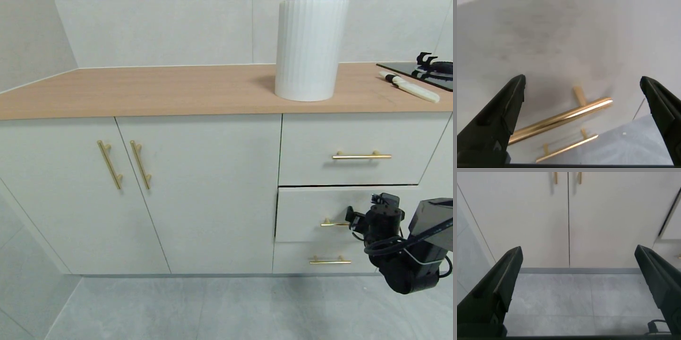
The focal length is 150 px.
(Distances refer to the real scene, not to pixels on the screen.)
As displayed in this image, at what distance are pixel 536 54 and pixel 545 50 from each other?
0.035 feet

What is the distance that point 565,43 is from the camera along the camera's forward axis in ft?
0.548

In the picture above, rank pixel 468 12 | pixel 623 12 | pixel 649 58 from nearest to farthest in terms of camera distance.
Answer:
pixel 468 12, pixel 623 12, pixel 649 58

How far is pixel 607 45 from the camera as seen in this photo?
0.182 meters

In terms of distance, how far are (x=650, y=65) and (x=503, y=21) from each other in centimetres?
22.0

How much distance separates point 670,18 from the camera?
0.188 metres

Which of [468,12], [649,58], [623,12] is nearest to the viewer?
[468,12]

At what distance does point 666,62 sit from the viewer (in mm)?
250

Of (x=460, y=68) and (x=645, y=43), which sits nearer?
(x=460, y=68)

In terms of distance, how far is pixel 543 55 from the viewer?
0.551ft

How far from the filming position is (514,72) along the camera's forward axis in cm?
16.6

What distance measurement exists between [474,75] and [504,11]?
0.072 metres

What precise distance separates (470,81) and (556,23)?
105mm

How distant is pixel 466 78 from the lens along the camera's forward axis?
0.503 ft

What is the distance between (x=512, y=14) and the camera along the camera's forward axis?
4.96 inches

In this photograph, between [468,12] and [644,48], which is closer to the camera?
[468,12]

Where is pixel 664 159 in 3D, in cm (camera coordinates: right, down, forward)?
(31.7, 25.0, 49.0)

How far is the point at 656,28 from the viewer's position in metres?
0.189

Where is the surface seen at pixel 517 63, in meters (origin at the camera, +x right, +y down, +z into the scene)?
(-0.054, -0.021, 0.161)

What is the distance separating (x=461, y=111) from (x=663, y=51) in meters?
0.286

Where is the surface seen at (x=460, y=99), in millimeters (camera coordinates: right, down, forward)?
(-119, 17, 170)

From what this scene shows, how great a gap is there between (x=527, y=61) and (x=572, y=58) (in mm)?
54
